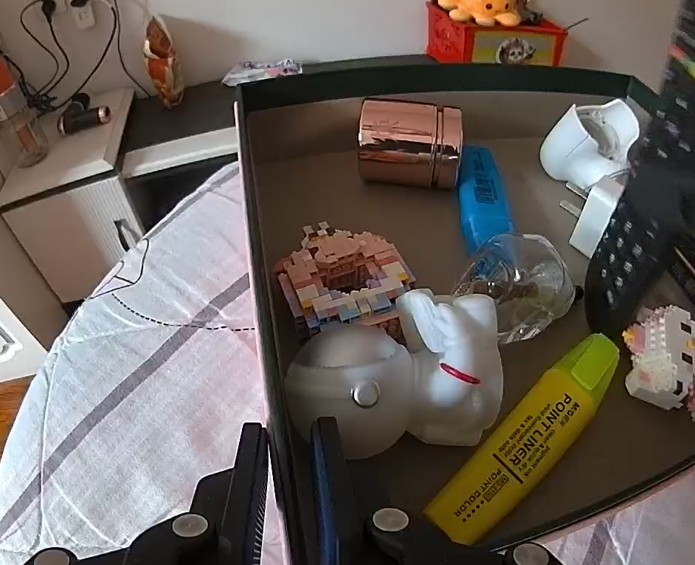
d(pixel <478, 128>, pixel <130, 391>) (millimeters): 247
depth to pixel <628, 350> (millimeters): 175
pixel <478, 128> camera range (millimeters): 271
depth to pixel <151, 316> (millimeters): 194
